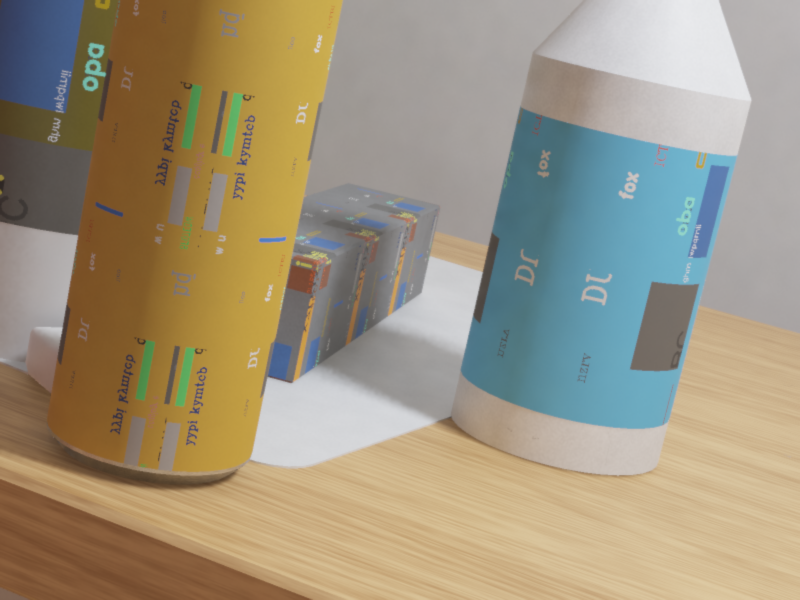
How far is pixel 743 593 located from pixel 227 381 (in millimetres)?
141

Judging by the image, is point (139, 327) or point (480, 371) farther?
point (480, 371)

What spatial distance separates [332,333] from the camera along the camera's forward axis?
20.60 inches

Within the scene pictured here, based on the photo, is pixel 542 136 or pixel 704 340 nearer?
pixel 542 136

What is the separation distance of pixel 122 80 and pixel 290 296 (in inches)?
5.38

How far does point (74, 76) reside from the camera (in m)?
0.433

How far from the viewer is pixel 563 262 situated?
0.450 metres

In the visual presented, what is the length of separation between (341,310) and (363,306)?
3.4 centimetres

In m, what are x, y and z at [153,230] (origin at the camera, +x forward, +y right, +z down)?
(0.359, -0.058, -0.016)

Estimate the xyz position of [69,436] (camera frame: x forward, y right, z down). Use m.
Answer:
(0.375, -0.081, 0.033)

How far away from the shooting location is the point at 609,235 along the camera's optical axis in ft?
1.463

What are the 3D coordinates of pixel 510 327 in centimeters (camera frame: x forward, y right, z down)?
(46.2, 3.3, 0.8)

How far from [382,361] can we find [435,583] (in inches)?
7.61

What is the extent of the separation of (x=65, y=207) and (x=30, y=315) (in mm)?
34

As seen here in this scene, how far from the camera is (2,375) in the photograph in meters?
0.436

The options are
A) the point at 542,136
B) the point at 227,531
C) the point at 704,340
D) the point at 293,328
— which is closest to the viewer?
the point at 227,531

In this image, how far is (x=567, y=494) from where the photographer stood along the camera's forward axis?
1.439ft

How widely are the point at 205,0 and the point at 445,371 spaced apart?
0.227 meters

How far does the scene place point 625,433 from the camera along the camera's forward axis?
0.462 meters

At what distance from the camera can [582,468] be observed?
461 millimetres

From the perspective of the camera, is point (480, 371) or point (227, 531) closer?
point (227, 531)

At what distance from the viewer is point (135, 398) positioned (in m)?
0.367

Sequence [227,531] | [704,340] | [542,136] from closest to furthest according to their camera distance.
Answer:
[227,531]
[542,136]
[704,340]
